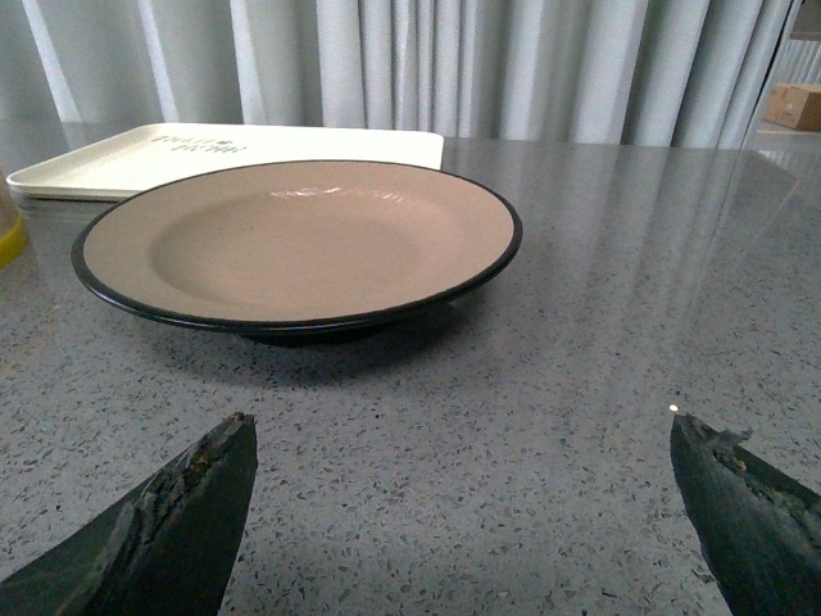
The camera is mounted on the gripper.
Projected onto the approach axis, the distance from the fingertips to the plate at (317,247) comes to 0.21 m.
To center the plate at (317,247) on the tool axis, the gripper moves 0.06 m to the left and 0.05 m down.
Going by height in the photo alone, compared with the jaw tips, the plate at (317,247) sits higher.
